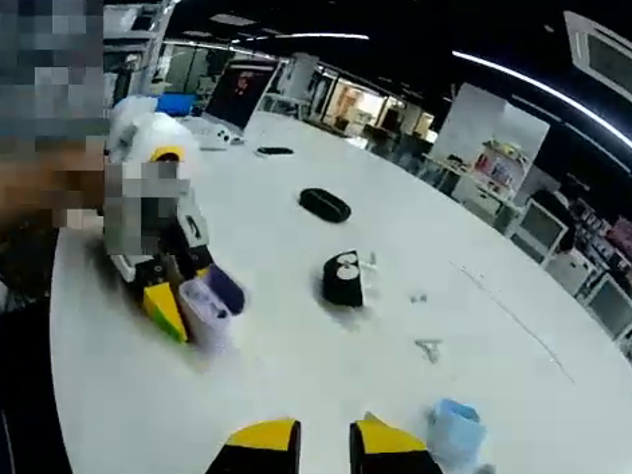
1. Which sits further from the lens, the point at (326, 312) or the black case at (322, 204)?
The black case at (322, 204).
2. Which sits further from the lens, the point at (456, 183) or the point at (290, 59)?
The point at (290, 59).
3. Which sits further from the lens, the point at (342, 157) or the point at (222, 316)?
The point at (342, 157).
4. How far into the scene is the point at (542, 403), counting from the camera?
22.0 centimeters.
